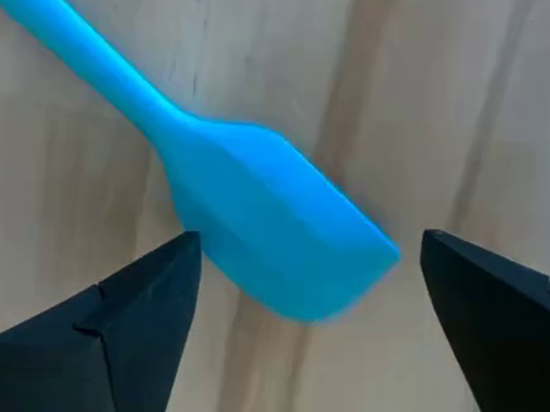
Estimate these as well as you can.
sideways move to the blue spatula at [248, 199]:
left by 0.02 meters
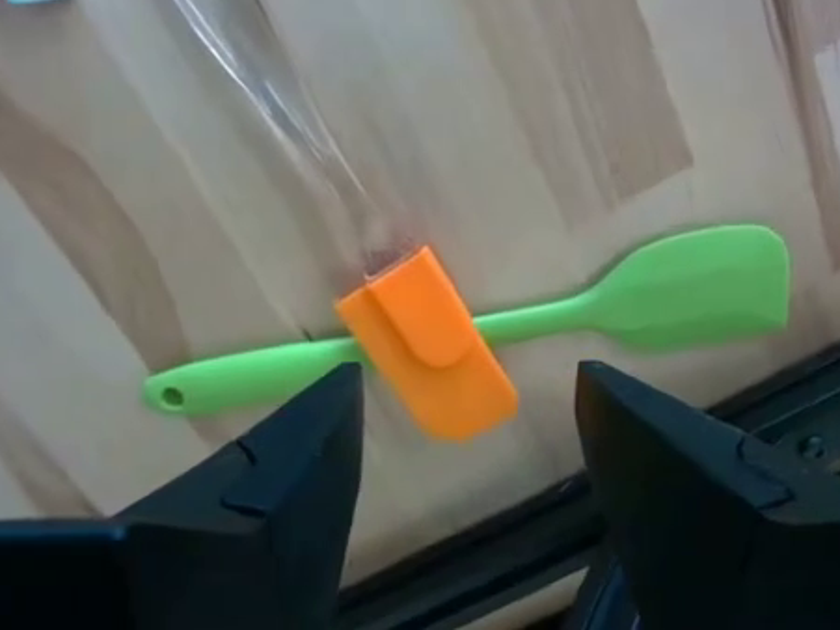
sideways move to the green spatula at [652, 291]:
right by 0.06 meters
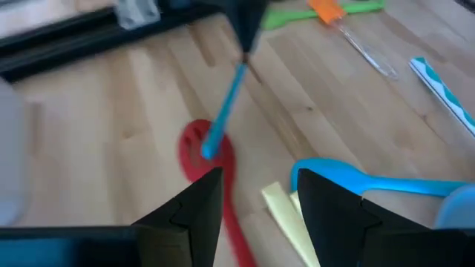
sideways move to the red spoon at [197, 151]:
left by 0.05 meters
